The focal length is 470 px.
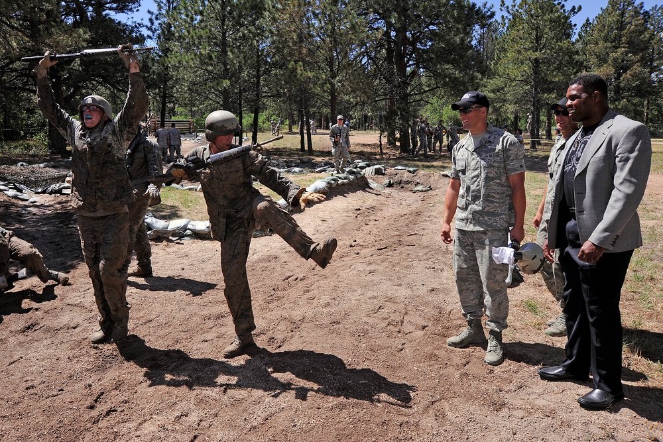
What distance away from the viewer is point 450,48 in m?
21.4

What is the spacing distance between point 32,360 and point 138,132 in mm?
2908

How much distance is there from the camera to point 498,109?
31328mm

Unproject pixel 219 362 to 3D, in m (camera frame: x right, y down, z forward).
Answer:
(-0.95, 1.20, 3.98)

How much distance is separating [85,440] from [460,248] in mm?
3018

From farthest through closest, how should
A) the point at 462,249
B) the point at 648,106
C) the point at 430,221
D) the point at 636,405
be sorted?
1. the point at 648,106
2. the point at 430,221
3. the point at 462,249
4. the point at 636,405

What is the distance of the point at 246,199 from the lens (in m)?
3.90

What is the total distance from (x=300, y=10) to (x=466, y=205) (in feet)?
63.7

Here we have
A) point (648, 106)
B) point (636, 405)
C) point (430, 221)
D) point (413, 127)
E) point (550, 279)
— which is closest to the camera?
point (636, 405)

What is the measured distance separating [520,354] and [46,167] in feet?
55.6

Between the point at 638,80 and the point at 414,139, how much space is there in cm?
1676

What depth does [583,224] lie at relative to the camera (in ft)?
9.96

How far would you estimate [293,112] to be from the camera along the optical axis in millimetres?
33844

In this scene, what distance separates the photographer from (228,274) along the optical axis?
12.7 feet

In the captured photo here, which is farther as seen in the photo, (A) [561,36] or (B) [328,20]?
(A) [561,36]

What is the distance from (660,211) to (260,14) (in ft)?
62.1

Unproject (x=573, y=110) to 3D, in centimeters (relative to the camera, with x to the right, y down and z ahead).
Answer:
(161, -73, 314)

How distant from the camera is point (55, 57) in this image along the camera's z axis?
4117 millimetres

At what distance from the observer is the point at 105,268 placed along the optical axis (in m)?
4.02

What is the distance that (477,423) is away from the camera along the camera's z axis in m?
3.02

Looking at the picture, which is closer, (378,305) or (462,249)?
(462,249)

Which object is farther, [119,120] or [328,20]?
[328,20]

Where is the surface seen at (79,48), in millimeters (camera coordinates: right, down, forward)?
(-6134, -4207, 11461)
